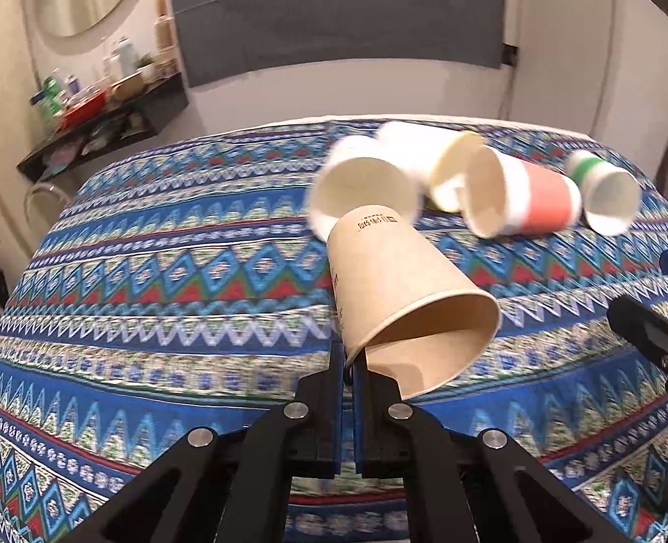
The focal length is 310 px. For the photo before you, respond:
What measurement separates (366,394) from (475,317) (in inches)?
2.83

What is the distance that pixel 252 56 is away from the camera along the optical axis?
81.5 cm

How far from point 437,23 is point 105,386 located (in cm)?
121.5

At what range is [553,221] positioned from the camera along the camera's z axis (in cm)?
19.7

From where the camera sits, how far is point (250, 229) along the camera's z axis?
0.255 meters

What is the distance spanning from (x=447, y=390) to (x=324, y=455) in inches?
4.30

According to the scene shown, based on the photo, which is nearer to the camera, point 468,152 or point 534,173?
point 534,173

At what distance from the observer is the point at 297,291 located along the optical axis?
203 mm

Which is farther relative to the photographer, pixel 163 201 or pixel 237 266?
pixel 163 201

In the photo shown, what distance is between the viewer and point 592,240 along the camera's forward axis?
0.221 metres

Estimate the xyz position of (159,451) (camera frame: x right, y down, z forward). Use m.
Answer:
(-0.099, 0.100, 0.130)

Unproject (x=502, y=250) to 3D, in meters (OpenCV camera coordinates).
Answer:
(0.135, -0.017, 0.219)

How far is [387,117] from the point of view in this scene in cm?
41.1

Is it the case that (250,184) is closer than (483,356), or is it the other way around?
(483,356)

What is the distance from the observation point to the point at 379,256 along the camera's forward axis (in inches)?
5.05

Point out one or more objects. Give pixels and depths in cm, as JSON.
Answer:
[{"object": "cloth", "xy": [147, 309], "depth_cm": 20.0}, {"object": "brown cup", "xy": [398, 294], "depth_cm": 10.7}]

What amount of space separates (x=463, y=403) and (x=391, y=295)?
0.087 meters

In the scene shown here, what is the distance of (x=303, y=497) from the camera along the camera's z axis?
4.58 inches
